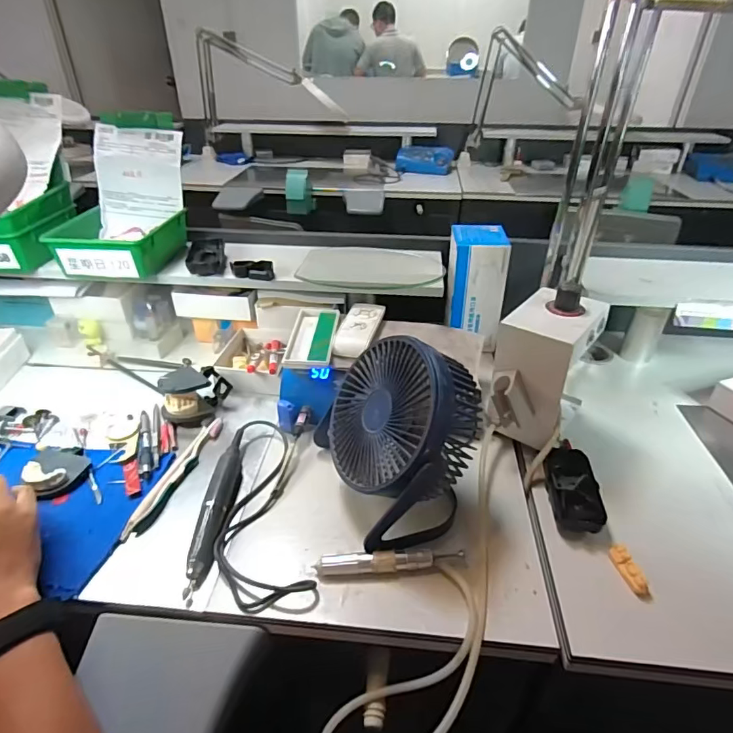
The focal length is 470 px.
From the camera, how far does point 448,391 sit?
1.425ft

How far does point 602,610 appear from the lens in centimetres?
43.3

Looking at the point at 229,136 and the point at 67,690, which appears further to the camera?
the point at 229,136

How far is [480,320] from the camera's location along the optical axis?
75.2cm

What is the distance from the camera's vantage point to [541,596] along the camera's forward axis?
44.2cm

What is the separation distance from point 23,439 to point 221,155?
1.827 meters

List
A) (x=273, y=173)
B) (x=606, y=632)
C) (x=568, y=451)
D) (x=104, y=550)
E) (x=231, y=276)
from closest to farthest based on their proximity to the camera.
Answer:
(x=606, y=632) → (x=104, y=550) → (x=568, y=451) → (x=231, y=276) → (x=273, y=173)

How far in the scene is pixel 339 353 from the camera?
0.626 metres

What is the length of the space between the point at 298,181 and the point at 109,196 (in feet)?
3.065

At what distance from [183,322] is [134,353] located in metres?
0.098

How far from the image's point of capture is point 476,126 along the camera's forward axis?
1.926m

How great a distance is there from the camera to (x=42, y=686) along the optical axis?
1.144ft

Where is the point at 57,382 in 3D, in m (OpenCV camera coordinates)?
(-0.477, 0.025, 0.721)

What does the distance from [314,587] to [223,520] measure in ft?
0.414

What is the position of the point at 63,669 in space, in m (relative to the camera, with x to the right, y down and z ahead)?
(-0.243, 0.244, 0.376)

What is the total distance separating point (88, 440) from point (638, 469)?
69.4cm

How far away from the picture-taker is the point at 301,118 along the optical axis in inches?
77.34

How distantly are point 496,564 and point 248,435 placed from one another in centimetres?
34.3

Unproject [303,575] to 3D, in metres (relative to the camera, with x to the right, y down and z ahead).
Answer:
(-0.060, 0.200, 0.446)

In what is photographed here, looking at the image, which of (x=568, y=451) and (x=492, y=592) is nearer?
(x=492, y=592)

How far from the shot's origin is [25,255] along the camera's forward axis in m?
0.715

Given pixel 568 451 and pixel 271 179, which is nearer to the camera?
pixel 568 451

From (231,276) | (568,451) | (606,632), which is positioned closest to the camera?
(606,632)
